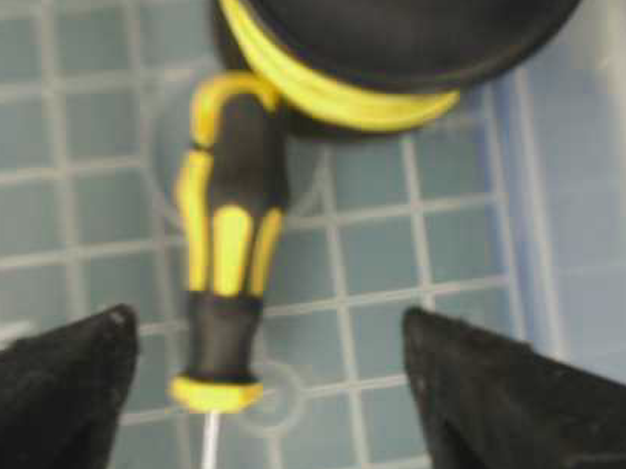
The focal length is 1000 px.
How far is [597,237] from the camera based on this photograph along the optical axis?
0.998 feet

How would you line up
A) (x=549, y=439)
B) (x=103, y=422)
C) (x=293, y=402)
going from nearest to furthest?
(x=549, y=439), (x=103, y=422), (x=293, y=402)

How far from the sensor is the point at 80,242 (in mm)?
295

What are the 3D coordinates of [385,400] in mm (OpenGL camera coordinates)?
(21, -49, -296)

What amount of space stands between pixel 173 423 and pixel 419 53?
13.5 centimetres

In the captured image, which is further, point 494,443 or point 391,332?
point 391,332

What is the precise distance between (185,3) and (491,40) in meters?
0.109

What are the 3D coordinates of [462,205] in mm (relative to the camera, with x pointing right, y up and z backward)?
(45, 9, -303)

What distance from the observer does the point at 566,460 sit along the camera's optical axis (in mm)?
89

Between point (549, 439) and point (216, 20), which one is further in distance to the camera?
point (216, 20)

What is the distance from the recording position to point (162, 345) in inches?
11.58

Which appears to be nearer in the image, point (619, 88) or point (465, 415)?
point (465, 415)

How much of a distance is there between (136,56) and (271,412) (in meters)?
0.113

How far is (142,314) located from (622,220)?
14.6 centimetres

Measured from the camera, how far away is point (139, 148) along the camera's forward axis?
297mm

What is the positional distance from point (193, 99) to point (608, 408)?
0.702ft

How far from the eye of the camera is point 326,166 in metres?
0.299

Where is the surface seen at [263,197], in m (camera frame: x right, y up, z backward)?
(-0.014, 0.010, -0.278)

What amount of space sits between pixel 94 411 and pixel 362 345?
16.9 cm

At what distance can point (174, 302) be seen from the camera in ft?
0.966

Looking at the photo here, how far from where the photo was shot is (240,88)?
28.3 centimetres

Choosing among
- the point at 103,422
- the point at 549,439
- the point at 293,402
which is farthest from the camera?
the point at 293,402

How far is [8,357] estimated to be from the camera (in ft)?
0.394
